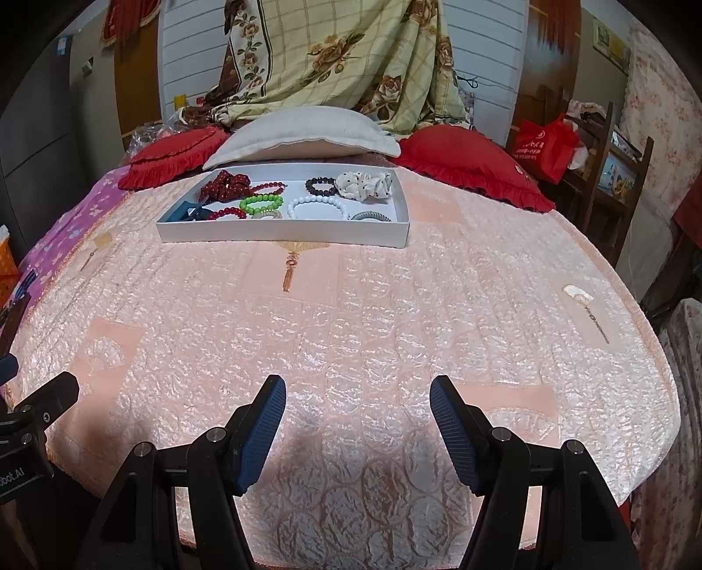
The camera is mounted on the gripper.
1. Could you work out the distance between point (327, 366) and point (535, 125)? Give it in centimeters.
143.3
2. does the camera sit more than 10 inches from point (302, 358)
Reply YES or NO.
NO
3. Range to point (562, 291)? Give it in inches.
11.1
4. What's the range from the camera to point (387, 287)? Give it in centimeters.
26.2
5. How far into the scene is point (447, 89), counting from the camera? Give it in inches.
29.4
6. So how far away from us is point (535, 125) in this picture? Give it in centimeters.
83.8
